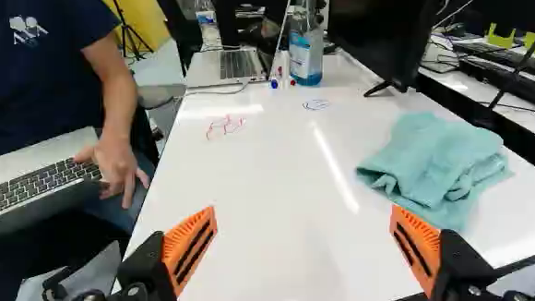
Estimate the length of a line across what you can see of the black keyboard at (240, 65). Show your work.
Physical size: about 10.6 cm
Opposite edges: (220, 65), (254, 65)
Size in pixels = 254 - 220 = 34 px
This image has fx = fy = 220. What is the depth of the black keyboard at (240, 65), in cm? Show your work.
Depth = focal length * physical size / size in pixels = 220 * 10.6 / 34 = 68.6 cm
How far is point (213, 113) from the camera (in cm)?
49.2
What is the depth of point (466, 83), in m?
0.61
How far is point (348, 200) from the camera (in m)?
0.29
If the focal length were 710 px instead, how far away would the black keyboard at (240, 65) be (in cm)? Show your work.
Depth = focal length * physical size / size in pixels = 710 * 10.6 / 34 = 221.4 cm
